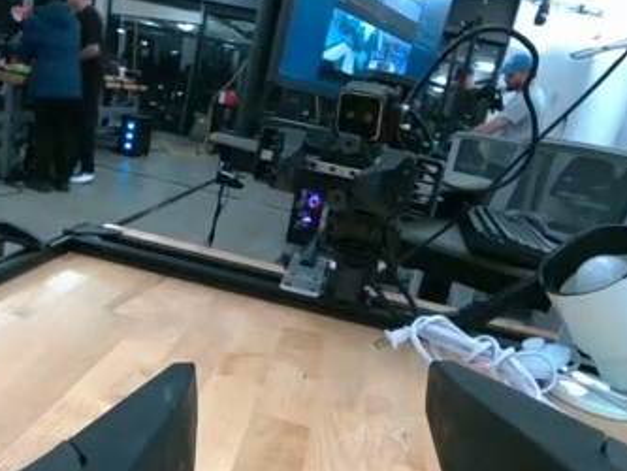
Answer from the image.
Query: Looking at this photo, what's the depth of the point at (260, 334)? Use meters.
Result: 0.65
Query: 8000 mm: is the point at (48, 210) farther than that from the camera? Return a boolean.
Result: False
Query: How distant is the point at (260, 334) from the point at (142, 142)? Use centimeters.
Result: 511
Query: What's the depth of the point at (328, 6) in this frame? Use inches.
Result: 48
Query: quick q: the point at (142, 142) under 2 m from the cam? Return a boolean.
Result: False
